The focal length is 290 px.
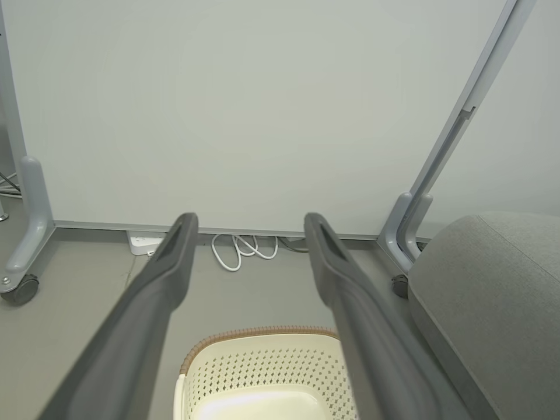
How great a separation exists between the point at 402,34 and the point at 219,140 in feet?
1.45

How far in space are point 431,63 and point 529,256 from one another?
17.15 inches

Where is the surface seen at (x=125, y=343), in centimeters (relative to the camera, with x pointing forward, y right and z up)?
(6.0, -3.4, -2.9)

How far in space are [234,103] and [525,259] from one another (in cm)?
59.4

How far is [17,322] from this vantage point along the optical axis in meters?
0.50

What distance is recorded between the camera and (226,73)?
54.7cm

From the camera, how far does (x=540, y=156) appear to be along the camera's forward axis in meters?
0.88

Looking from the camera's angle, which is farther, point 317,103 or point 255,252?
point 255,252

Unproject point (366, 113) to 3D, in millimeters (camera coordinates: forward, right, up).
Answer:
(671, 200, 226)

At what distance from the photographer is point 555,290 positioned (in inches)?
17.25

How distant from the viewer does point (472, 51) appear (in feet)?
2.12

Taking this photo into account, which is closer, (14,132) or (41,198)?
(14,132)

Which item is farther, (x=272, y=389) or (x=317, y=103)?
(x=317, y=103)

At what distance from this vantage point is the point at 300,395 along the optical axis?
0.53 meters

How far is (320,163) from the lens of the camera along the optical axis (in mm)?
720

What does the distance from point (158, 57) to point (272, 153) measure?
306 mm

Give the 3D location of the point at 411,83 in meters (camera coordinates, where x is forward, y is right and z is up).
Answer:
(0.654, 0.297, 0.287)

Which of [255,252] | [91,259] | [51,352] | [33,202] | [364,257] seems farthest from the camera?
[364,257]

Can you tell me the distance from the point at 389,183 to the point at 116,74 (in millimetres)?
706

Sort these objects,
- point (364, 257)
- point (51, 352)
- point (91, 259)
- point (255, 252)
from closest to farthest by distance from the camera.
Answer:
point (51, 352) → point (91, 259) → point (255, 252) → point (364, 257)

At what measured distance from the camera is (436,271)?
628 mm

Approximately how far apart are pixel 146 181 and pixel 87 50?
278 millimetres

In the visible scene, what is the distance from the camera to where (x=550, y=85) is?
0.74 metres
